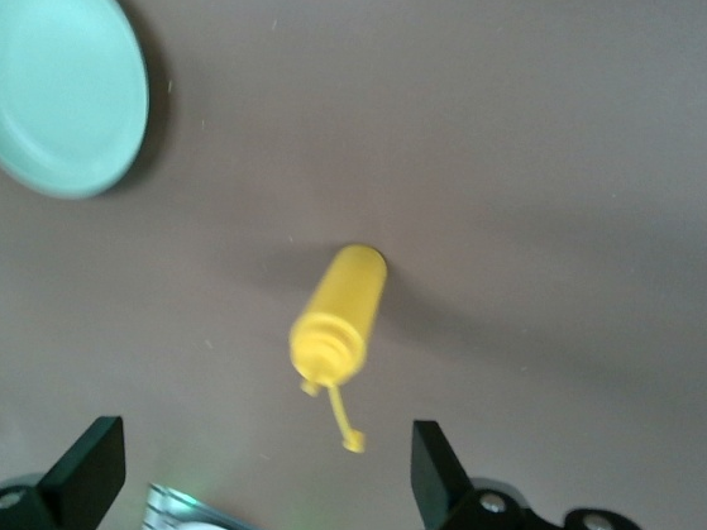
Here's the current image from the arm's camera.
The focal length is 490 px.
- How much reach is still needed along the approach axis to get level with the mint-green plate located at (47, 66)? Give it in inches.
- 12.0 in
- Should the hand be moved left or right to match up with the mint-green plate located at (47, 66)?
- left
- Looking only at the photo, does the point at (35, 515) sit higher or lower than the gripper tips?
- lower
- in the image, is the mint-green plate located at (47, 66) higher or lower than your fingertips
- higher
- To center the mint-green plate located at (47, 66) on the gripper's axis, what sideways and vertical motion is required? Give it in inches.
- 8.7 in left, then 7.7 in up
